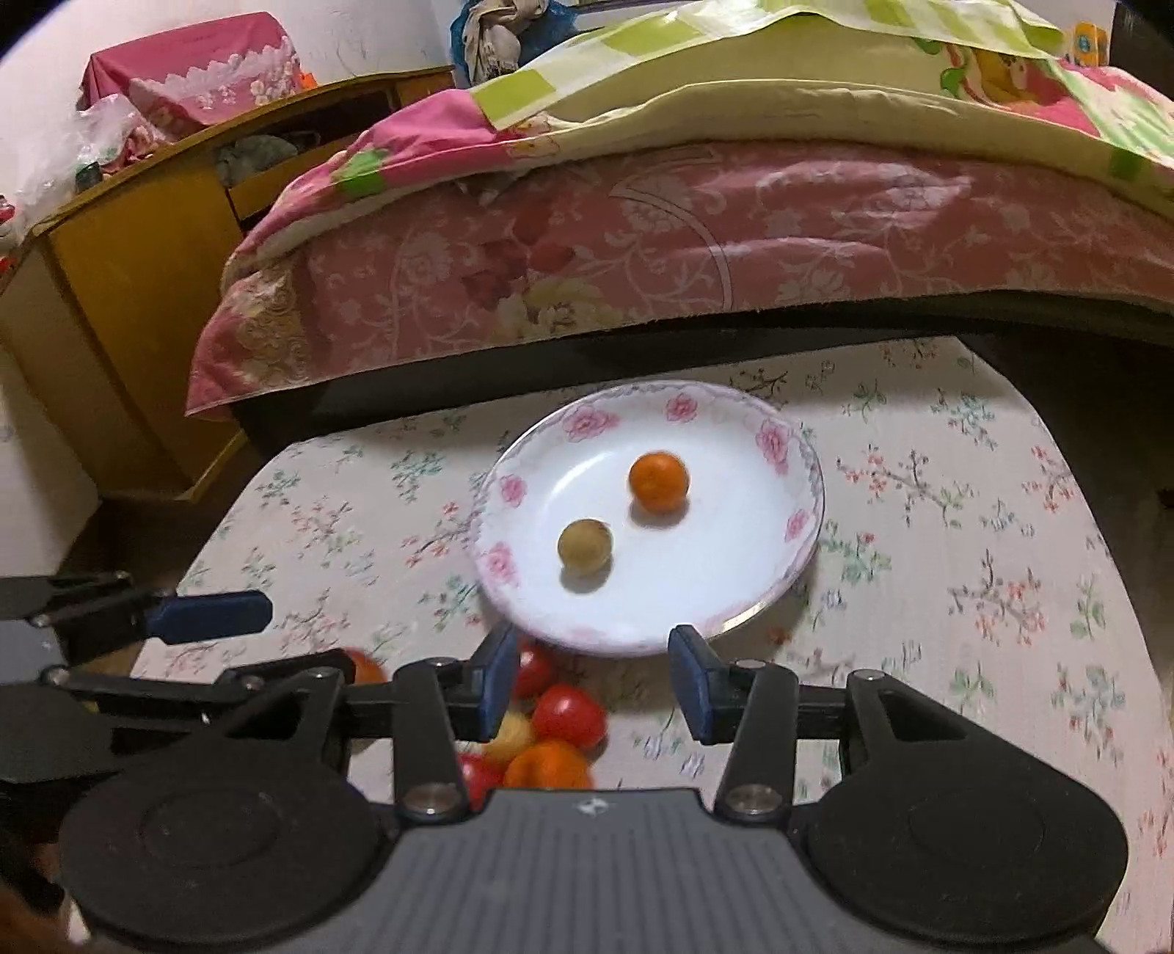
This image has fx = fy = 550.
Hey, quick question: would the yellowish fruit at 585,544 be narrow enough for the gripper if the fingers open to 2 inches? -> yes
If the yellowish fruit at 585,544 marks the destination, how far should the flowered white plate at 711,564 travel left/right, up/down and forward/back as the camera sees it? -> left 2.5 inches, then up 0.4 inches, then forward 0.1 inches
